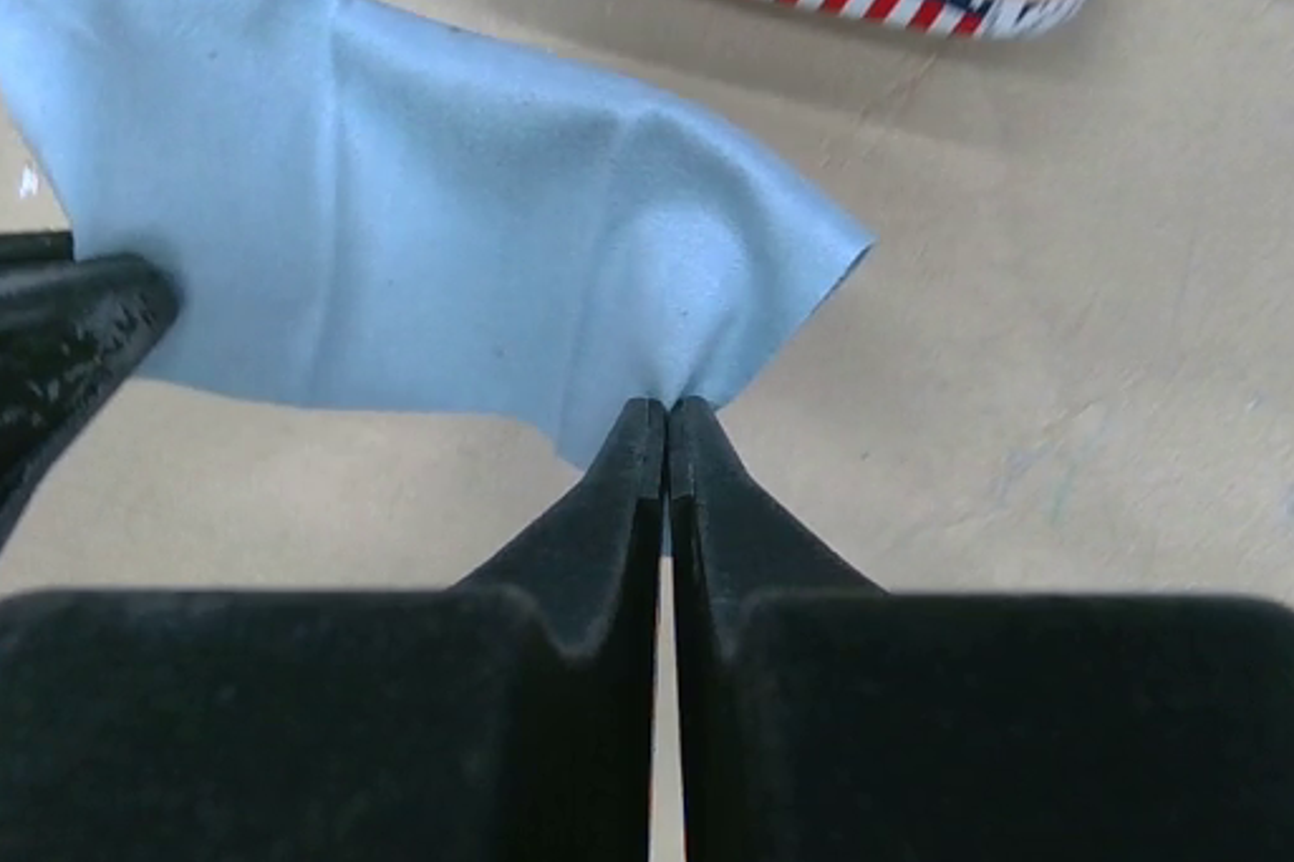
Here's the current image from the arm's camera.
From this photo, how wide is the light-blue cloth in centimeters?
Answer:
In reality, the light-blue cloth is 6.2 centimeters wide.
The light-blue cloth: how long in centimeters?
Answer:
In real life, the light-blue cloth is about 11.3 centimeters long.
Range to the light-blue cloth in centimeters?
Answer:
From where the picture was taken, the light-blue cloth is about 14.9 centimeters away.
